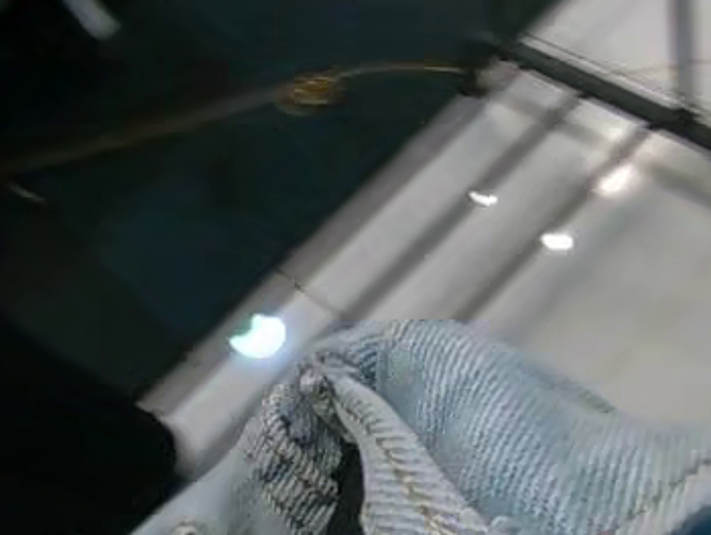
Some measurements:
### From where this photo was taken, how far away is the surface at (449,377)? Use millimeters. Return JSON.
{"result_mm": 87}

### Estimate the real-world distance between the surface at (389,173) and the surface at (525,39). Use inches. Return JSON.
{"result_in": 11.5}

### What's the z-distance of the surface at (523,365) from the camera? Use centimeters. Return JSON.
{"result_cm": 8.9}

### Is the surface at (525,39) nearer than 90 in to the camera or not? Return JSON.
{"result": true}

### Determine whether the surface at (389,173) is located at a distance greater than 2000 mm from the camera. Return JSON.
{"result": false}

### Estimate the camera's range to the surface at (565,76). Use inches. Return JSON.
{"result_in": 40.8}

